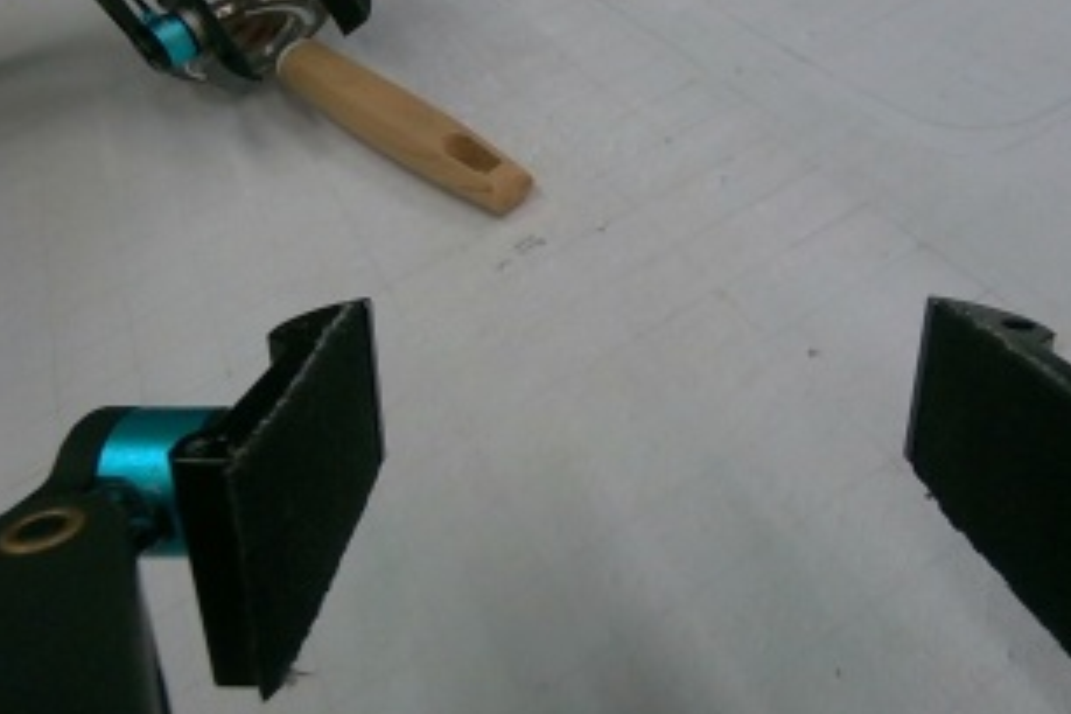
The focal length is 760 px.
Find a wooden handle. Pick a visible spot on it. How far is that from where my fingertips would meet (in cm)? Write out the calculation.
Where the fingertips would meet: at (627, 362), depth ≈ 11.2 cm
Wooden handle: at (369, 103), depth ≈ 25.0 cm
Forward = object depth - fingertip depth = 25.0 - 11.2 = 13.8 cm
Right of the fingertips ≈ -7.4 cm
Down from the fingertips ≈ -7.7 cm
Straight-line distance = sqrt(forward^2 + right^2 + down^2) = sqrt(13.8^2 + (-7.4)^2 + (-7.7)^2) = 17.4 cm
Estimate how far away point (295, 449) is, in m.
0.08
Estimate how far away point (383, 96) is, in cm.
25.1
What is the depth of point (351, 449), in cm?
9.6
